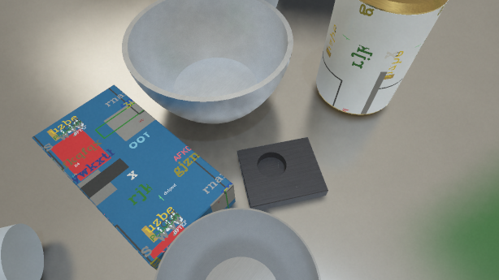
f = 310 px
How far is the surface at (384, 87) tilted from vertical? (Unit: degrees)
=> around 0 degrees
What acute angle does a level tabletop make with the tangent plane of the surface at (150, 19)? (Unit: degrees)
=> around 83 degrees
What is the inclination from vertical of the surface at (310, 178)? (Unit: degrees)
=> around 90 degrees
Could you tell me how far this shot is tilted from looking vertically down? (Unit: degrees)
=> around 34 degrees
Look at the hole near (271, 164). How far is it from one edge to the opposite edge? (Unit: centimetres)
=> around 2.4 cm
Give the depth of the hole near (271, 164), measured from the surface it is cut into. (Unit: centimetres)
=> around 0.8 cm
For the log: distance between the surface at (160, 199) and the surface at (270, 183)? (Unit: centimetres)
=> around 8.2 cm
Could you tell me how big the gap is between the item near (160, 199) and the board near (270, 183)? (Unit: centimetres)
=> around 0.9 cm
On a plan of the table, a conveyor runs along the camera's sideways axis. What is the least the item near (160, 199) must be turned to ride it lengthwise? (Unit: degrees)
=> around 42 degrees
